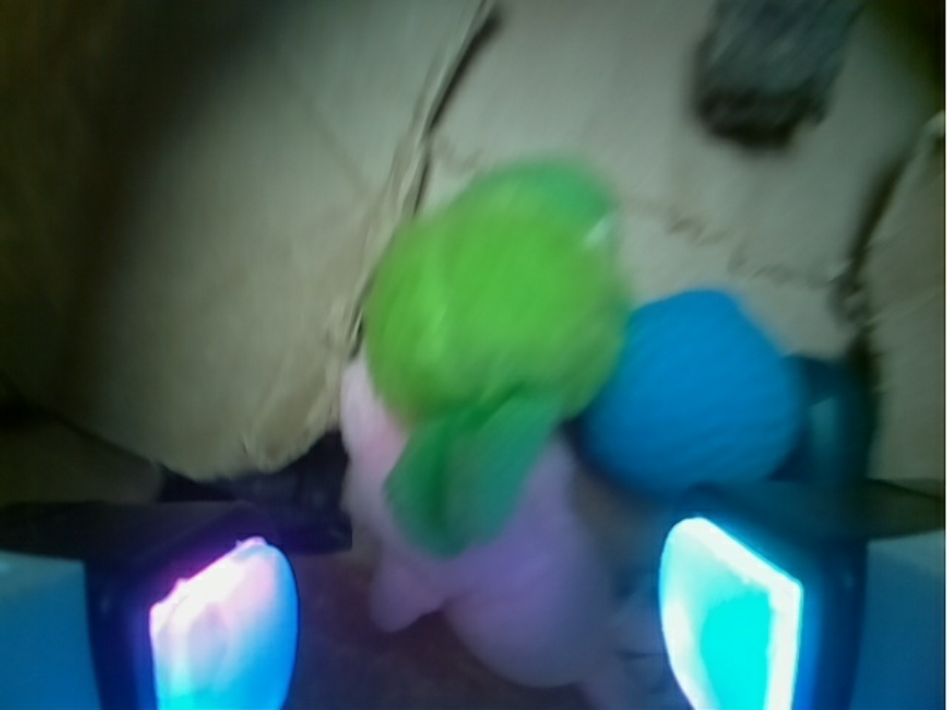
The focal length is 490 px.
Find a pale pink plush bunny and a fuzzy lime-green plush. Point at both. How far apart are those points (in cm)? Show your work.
Pale pink plush bunny: pixel (502, 583), depth ≈ 8.5 cm
Fuzzy lime-green plush: pixel (496, 320), depth ≈ 6.6 cm
Offset in the image plane ≈ 4.5 cm
Depth offset = 8.5 - 6.6 = 1.9 cm
Distance = √(offset in the image plane² + depth offset²) = √(4.5² + 1.9²) = 4.9 cm
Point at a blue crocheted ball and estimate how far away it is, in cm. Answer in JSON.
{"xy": [696, 392], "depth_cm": 8.2}
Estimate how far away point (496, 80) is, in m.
0.118
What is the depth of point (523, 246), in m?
0.068
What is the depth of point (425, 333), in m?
0.068
